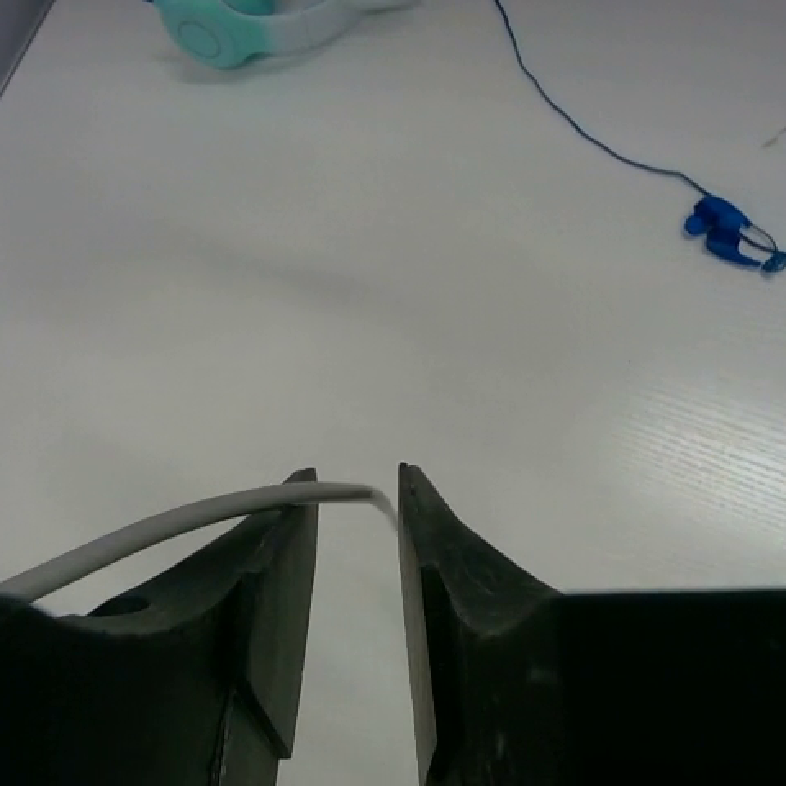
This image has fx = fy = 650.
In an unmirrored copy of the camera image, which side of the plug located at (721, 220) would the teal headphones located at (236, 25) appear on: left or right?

left

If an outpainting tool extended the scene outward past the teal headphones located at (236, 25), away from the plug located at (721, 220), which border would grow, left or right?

left

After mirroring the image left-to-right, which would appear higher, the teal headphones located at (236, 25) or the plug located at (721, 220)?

the teal headphones

